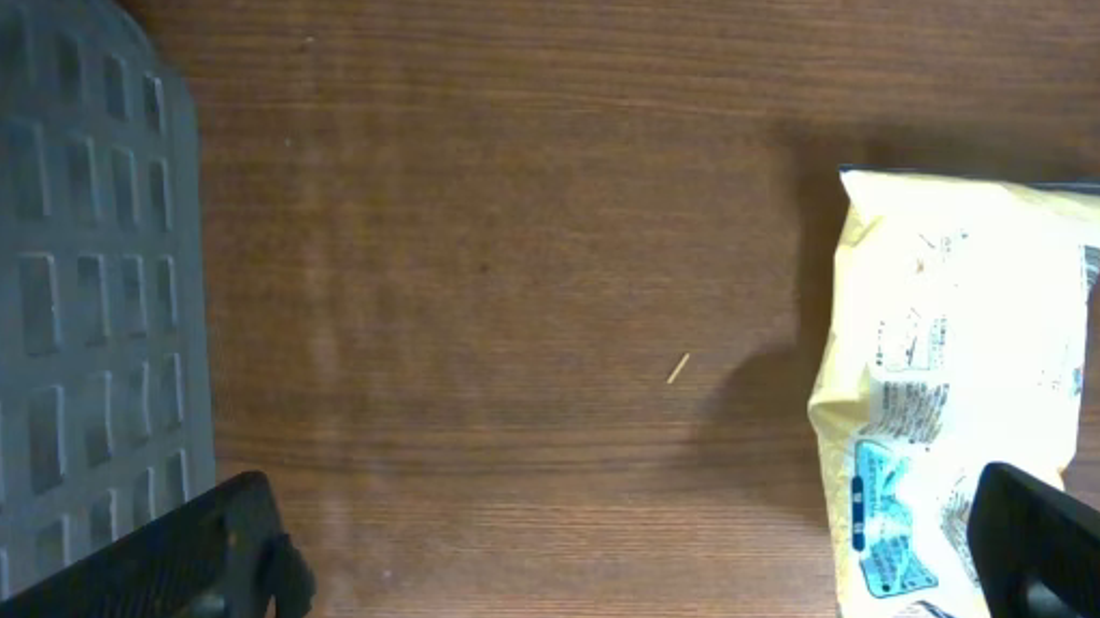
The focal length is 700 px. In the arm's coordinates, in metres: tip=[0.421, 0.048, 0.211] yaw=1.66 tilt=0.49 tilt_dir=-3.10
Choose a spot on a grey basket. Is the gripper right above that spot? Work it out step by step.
Grey basket: pixel (76, 405)
Going straight down, the gripper lands at: (617, 349)
Error right in the image ≈ -0.171 m
Error up in the image ≈ -0.011 m
Image right, in the arm's axes = (cos(yaw), sin(yaw)) = (cos(1.66), sin(1.66)) = (-0.089, 0.996)
Image up, in the arm's axes = (-sin(yaw), cos(yaw)) = (-0.996, -0.089)
Move = error right × image right + error up × image up = -0.171 × (-0.089, 0.996) + (-0.011) × (-0.996, -0.089) = (0.026, -0.169) m
Target = tip + move = (0.421, 0.048) + (0.026, -0.169) = (0.447, -0.121) m
Distance to move = √(0.026² + (-0.169)²) = 0.171 m
Lined up (within 0.02 m)? 0.171 ≥ 0.02, so no
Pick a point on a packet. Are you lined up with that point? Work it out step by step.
Packet: pixel (969, 257)
Going straight down, the gripper lands at: (617, 349)
Error right in the image ≈ 0.147 m
Error up in the image ≈ 0.043 m
Image right, in the arm's axes = (cos(yaw), sin(yaw)) = (cos(1.66), sin(1.66)) = (-0.089, 0.996)
Image up, in the arm's axes = (-sin(yaw), cos(yaw)) = (-0.996, -0.089)
Move = error right × image right + error up × image up = 0.147 × (-0.089, 0.996) + 0.043 × (-0.996, -0.089) = (-0.056, 0.143) m
Target = tip + move = (0.421, 0.048) + (-0.056, 0.143) = (0.365, 0.191) m
Distance to move = √((-0.056)² + 0.143²) = 0.154 m
Lined up (within 0.02 m)? 0.154 ≥ 0.02, so no
